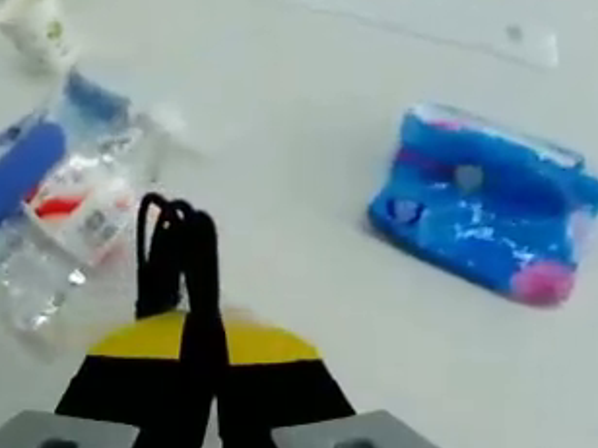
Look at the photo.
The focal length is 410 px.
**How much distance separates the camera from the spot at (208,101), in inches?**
The spot at (208,101) lies at roughly 11.4 in from the camera.

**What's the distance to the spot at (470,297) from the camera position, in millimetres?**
In this image, the depth of the spot at (470,297) is roughly 206 mm.

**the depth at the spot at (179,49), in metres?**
From the lens, the spot at (179,49) is about 0.323 m away.

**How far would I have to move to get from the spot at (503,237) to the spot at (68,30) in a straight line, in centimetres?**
The straight-line distance between the spot at (503,237) and the spot at (68,30) is 40.0 cm.

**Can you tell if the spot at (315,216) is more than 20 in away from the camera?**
No

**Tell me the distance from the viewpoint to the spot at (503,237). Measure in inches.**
From where the picture was taken, the spot at (503,237) is about 8.0 in away.

